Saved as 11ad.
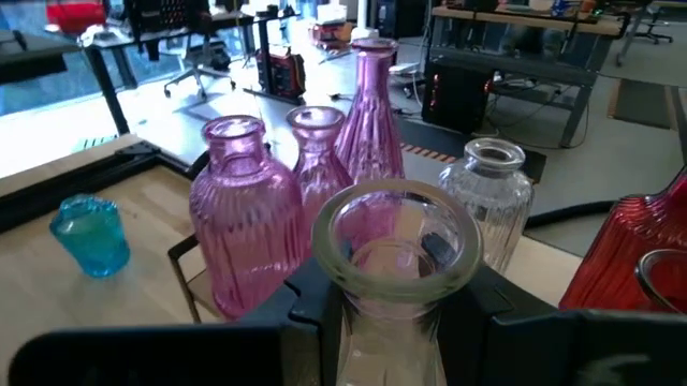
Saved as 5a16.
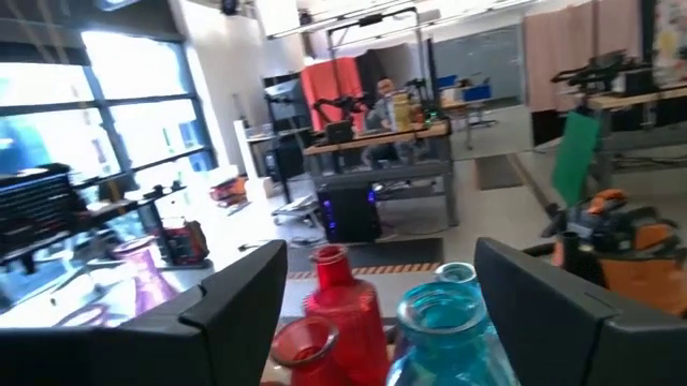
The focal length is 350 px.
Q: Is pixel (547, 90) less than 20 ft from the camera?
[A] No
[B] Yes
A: B
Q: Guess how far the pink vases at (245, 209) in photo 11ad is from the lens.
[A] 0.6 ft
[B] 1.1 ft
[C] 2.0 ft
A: A
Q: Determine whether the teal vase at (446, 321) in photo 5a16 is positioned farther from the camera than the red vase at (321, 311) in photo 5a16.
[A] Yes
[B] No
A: B
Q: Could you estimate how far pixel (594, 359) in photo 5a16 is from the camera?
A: 0.2 ft.
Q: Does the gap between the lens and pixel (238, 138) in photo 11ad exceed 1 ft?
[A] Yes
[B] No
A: B
